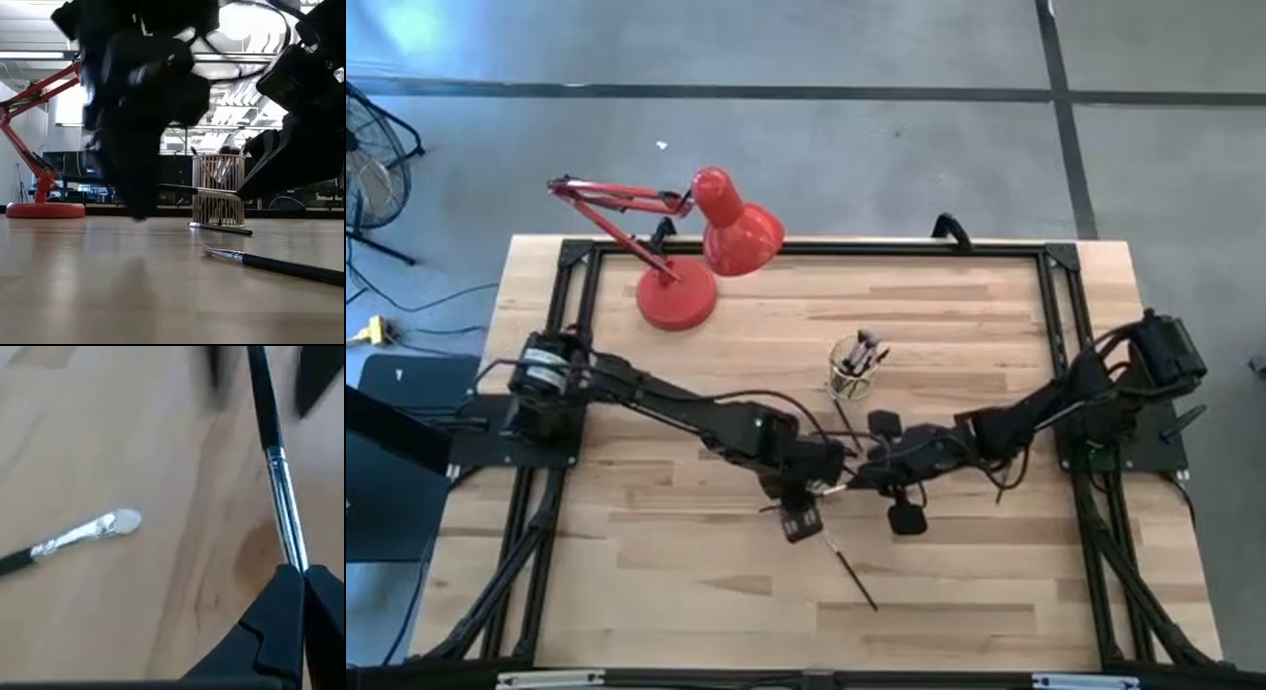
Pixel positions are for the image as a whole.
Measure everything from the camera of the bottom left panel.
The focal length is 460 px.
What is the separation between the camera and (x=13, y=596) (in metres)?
0.167

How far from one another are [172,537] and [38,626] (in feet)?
0.169

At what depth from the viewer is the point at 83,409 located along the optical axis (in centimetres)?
21.8

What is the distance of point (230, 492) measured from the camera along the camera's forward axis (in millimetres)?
174

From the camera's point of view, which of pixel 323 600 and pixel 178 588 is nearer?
pixel 323 600

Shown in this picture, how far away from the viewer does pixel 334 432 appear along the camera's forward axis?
18.2 centimetres

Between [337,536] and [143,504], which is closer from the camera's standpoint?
[337,536]

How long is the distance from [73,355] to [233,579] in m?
0.155

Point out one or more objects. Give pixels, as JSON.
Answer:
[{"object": "brush", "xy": [283, 505]}]

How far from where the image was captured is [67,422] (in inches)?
8.44

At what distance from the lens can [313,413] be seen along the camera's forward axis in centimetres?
19.0

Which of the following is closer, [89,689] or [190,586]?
[89,689]

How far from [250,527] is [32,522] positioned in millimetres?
82

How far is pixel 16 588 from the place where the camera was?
16.8 centimetres

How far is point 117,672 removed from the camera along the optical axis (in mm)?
144

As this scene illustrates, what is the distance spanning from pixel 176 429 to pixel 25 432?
0.219 ft

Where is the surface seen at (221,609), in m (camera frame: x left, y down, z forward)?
(-0.016, 0.029, 0.148)

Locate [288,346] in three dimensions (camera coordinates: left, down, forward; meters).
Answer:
(-0.058, -0.086, 0.220)
